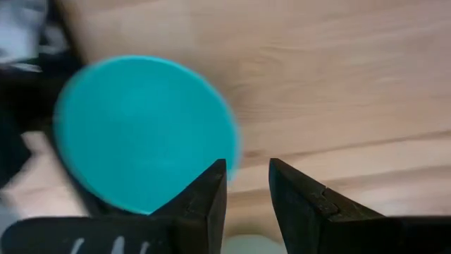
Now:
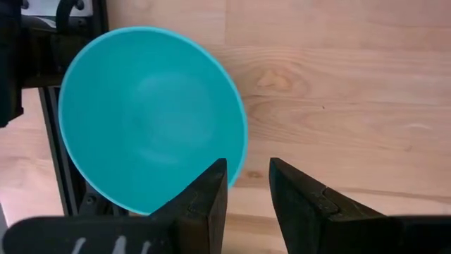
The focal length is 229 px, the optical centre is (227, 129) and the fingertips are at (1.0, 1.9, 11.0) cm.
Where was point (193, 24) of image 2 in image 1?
[161, 35]
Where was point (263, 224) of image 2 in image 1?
[265, 197]
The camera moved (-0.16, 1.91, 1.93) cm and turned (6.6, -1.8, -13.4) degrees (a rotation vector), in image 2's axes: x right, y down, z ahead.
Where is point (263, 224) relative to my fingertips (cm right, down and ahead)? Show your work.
In image 1: (265, 197)
Lens distortion: small, but the point shifts too little to triangulate reliably
Depth by eye ~ 26.5 cm
Right of the camera = (x - centre x) * depth / focal length = (263 - 227) * 26.5 / 229 = 4.2 cm
Down from the camera = (y - centre y) * depth / focal length = (224 - 129) * 26.5 / 229 = 11.0 cm
From the fingertips = (right, down, depth) - fingertips = (4.2, 11.0, 26.5) - (1.0, 1.9, 11.0) = (3.2, 9.1, 15.5) cm
Would the fingertips close on that exact spot? no
